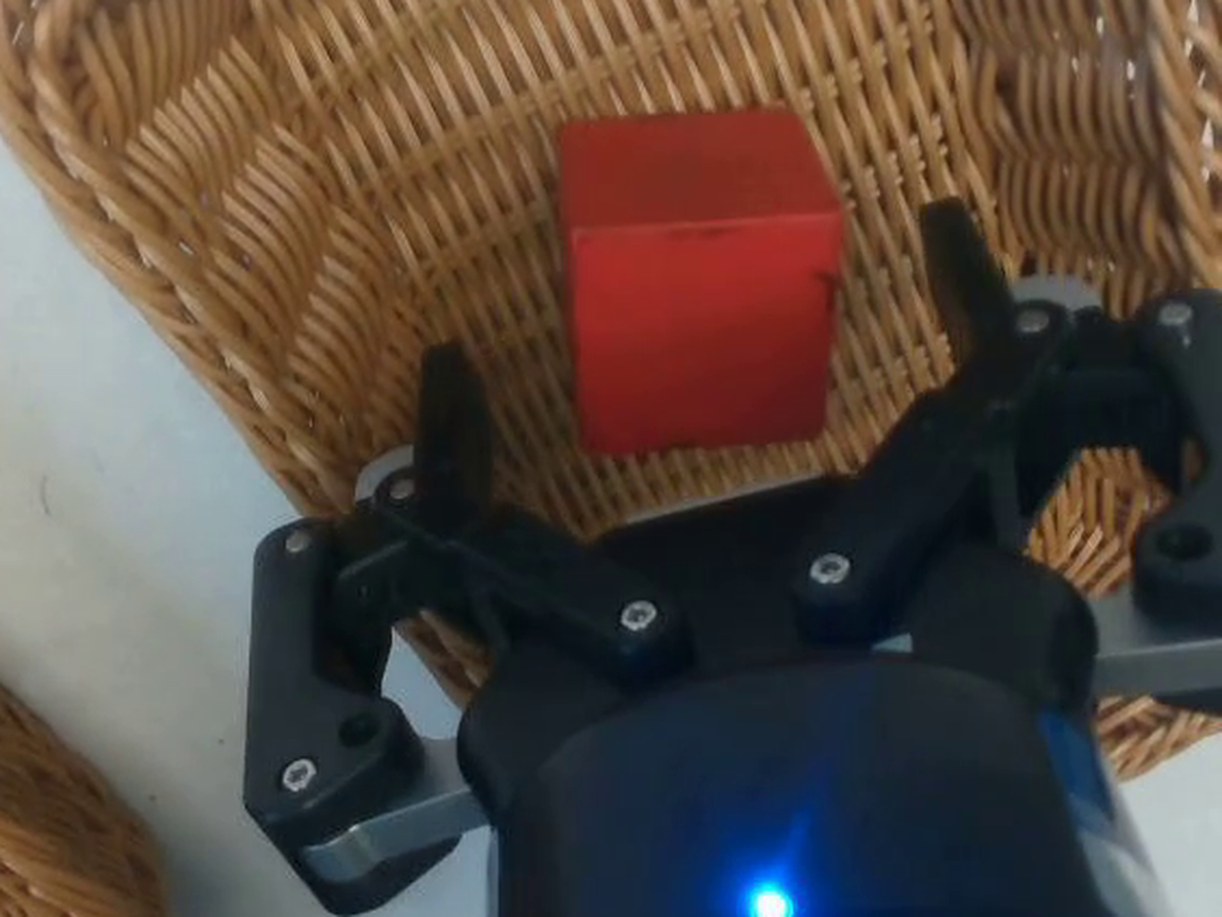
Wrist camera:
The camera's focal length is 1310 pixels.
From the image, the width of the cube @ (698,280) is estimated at 5 cm.
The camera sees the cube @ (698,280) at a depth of 24 cm.
